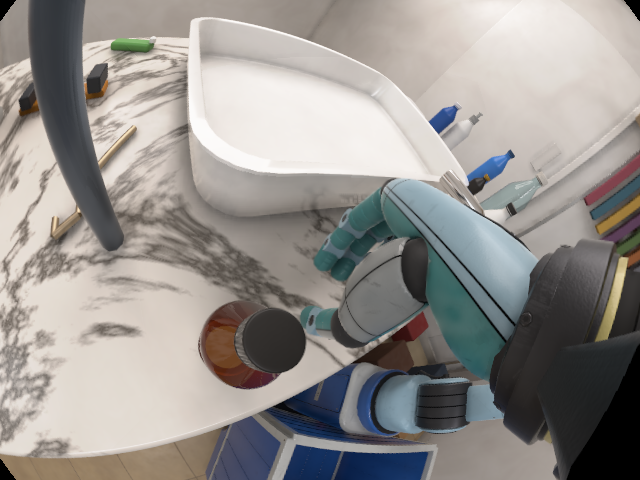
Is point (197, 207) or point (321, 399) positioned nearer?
point (197, 207)

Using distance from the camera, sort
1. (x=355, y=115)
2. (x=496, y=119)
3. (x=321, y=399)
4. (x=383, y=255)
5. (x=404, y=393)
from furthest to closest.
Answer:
(x=496, y=119) → (x=321, y=399) → (x=355, y=115) → (x=404, y=393) → (x=383, y=255)

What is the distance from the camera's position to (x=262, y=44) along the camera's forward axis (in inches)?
15.59

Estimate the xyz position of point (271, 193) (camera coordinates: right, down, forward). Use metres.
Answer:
(-0.047, -0.045, 0.221)

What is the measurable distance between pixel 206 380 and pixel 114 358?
0.286 feet

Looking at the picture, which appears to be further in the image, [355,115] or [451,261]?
[355,115]

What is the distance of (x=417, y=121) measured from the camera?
0.589m

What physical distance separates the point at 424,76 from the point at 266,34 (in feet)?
4.335

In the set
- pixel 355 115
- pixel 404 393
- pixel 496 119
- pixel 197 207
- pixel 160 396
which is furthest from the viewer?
pixel 496 119

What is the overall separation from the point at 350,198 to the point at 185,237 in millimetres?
216

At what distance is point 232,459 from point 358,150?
94.2 centimetres

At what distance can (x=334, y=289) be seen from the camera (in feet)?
0.902

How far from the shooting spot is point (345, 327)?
4.34 inches

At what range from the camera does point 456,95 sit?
41.97 inches

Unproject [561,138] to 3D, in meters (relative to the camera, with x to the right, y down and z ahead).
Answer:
(1.232, -0.518, 0.644)

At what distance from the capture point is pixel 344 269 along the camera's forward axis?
213 millimetres

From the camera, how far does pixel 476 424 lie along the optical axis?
3.212 ft

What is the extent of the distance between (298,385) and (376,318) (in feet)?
0.526

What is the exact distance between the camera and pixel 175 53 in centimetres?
32.6

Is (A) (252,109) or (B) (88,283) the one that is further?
(A) (252,109)

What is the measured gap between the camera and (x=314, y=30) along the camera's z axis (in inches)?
73.28

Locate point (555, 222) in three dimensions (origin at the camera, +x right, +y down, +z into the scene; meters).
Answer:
(1.223, -0.091, 0.768)

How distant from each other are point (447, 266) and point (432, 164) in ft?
2.049
